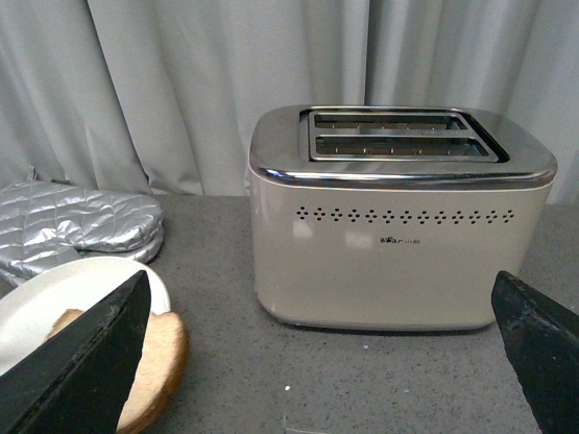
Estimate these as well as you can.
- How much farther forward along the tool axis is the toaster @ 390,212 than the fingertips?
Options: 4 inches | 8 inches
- 8 inches
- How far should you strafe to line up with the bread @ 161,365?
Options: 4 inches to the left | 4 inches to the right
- 4 inches to the left
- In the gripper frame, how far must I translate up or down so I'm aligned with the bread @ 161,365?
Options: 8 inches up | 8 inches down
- 8 inches down
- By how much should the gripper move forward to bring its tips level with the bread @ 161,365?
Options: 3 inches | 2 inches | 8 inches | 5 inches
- 5 inches
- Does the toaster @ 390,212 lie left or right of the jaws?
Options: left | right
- right
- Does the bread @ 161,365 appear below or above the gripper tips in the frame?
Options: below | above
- below
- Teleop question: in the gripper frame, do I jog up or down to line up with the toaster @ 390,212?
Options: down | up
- down
